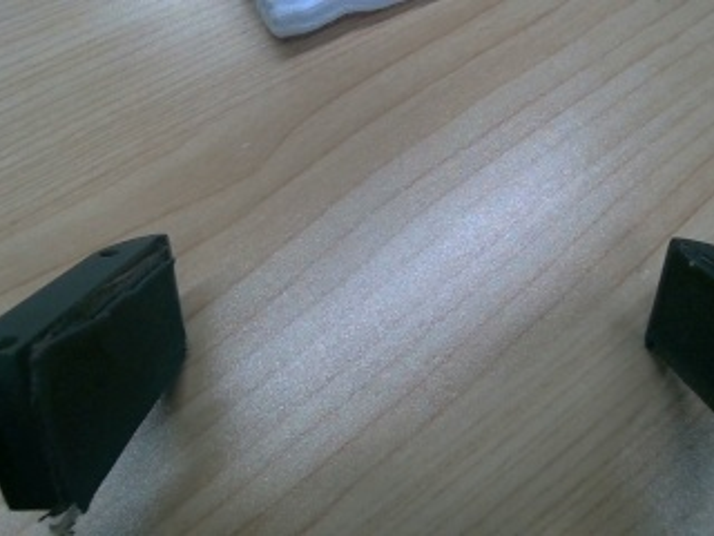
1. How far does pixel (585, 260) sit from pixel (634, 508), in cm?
Approximately 4.9cm.
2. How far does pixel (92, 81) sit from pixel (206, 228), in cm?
Approximately 5.4cm.
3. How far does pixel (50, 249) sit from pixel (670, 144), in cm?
Approximately 14.7cm.
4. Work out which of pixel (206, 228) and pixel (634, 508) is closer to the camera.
Pixel (634, 508), it seems.
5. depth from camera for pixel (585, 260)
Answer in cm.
10.4cm from the camera.
